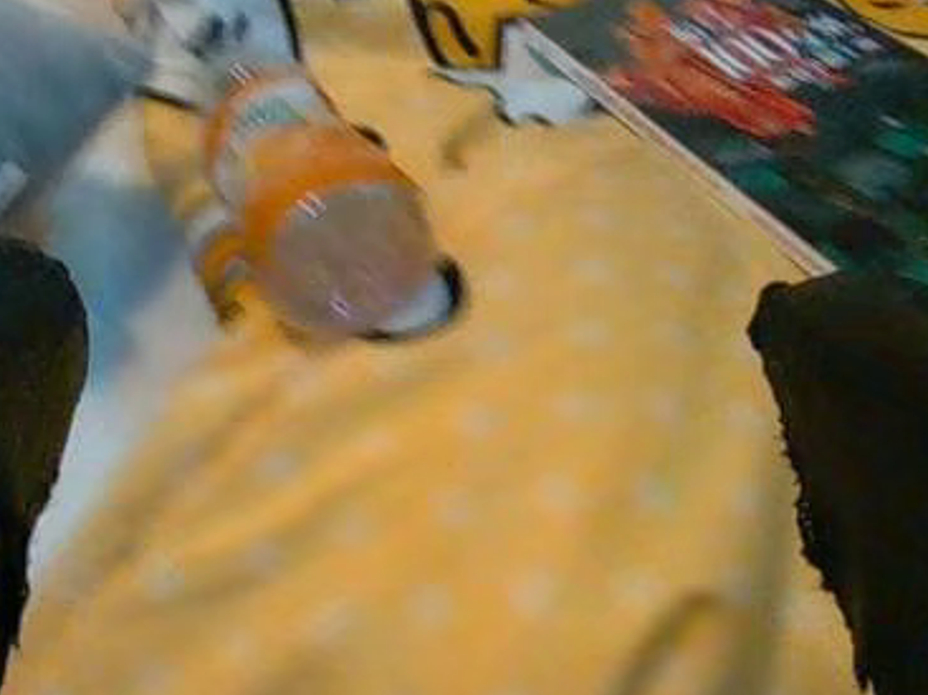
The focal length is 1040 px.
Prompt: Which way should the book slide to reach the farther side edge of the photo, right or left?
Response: left

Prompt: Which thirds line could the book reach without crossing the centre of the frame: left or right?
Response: right

